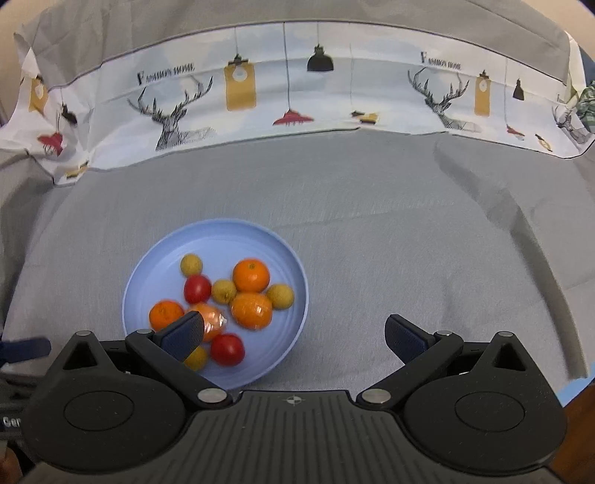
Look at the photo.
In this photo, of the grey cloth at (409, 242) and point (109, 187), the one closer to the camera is the grey cloth at (409, 242).
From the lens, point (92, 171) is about 417 millimetres away.
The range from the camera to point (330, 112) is 522 millimetres.
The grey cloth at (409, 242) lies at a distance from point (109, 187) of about 489 millimetres.
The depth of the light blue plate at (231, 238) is 321 millimetres.
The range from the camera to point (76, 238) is 338 millimetres.
